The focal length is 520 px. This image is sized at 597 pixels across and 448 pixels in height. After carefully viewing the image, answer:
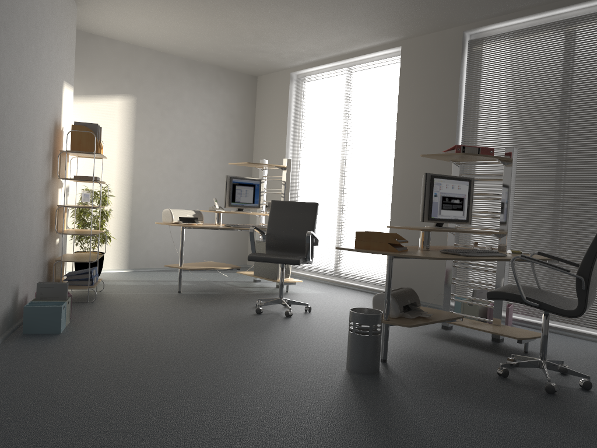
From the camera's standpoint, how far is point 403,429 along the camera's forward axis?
2385mm

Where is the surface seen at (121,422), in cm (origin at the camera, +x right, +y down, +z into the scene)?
(-78, 87, 228)

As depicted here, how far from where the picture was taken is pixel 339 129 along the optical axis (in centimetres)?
687

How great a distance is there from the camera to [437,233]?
5593 mm

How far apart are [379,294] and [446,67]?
123 inches

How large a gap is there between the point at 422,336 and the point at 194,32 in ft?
14.3

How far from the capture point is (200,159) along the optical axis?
7.54 m

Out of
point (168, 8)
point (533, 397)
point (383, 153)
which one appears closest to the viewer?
point (533, 397)

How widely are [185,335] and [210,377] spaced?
94 cm

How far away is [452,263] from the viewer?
448 centimetres

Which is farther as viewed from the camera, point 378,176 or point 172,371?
point 378,176

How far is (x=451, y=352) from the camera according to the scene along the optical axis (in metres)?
3.78

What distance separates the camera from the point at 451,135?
5.49m

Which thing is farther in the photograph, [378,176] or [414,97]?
[378,176]

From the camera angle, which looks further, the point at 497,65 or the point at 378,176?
the point at 378,176

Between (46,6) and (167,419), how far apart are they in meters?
3.56

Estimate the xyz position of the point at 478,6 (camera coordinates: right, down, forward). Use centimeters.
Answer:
(171, -206, 490)

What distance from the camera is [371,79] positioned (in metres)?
6.59

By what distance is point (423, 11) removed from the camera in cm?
512

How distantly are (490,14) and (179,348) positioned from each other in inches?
168

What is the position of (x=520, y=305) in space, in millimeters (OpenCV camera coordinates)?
(2133, 780, 4958)

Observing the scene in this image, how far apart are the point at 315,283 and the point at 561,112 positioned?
3.50 metres

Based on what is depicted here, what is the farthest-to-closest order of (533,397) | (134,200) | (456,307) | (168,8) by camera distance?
(134,200)
(168,8)
(456,307)
(533,397)
